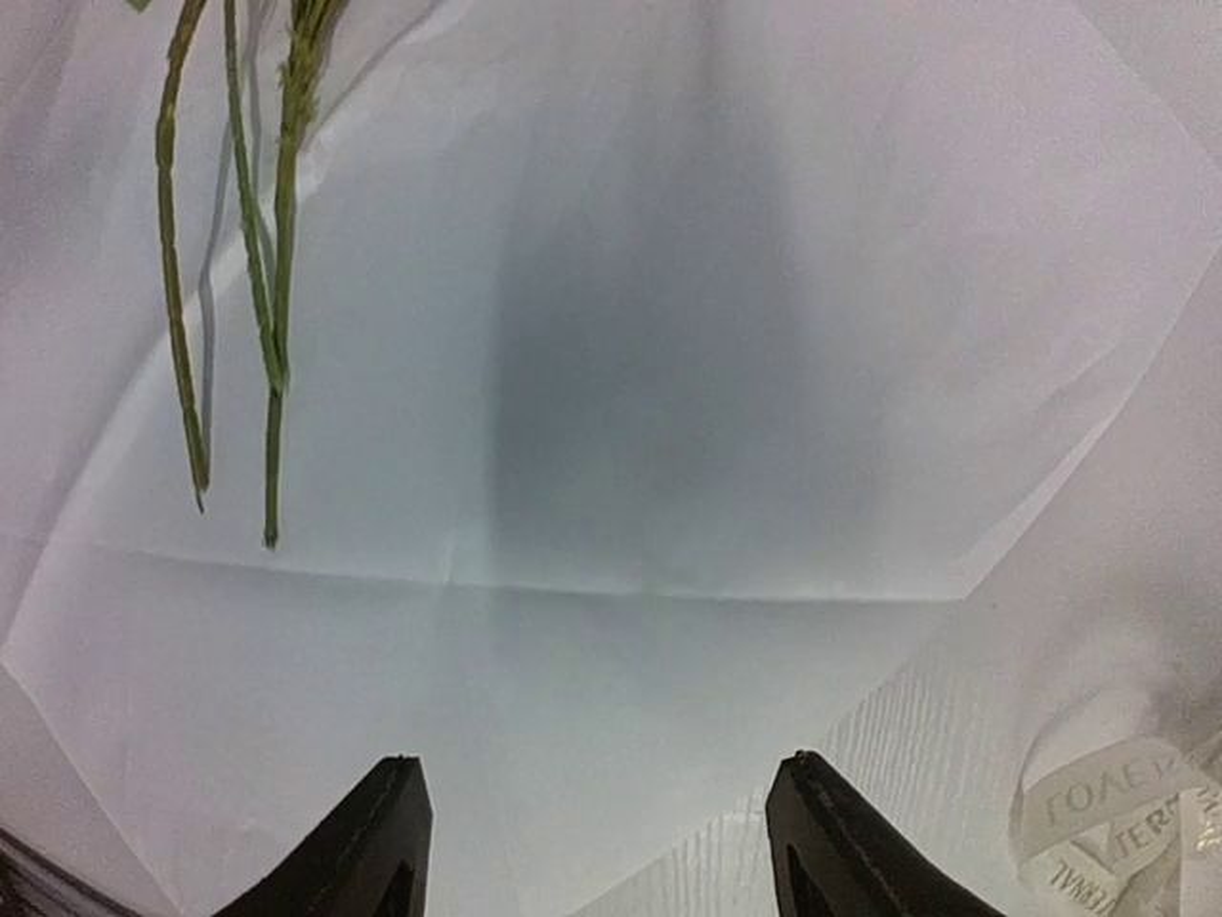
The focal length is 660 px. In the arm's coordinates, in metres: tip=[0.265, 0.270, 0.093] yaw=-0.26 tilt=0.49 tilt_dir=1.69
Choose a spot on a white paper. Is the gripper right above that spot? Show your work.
White paper: at (707, 314)
Going straight down, the gripper lands at: (669, 627)
Offset right in the picture ≈ 0.013 m
Offset up in the picture ≈ 0.091 m
Picture right, in the arm's axes = (cos(yaw), sin(yaw)) = (cos(-0.26), sin(-0.26)) = (0.966, -0.257)
Picture up, in the arm's axes = (-sin(yaw), cos(yaw)) = (0.257, 0.966)
Move = offset right × picture right + offset up × picture up = 0.013 × (0.966, -0.257) + 0.091 × (0.257, 0.966) = (0.036, 0.085) m
Target = tip + move = (0.265, 0.270) + (0.036, 0.085) = (0.301, 0.355) m
Length of the move = √(0.036² + 0.085²) = 0.092 m
Lined up (within 0.02 m)? 0.092 ≥ 0.02, so no
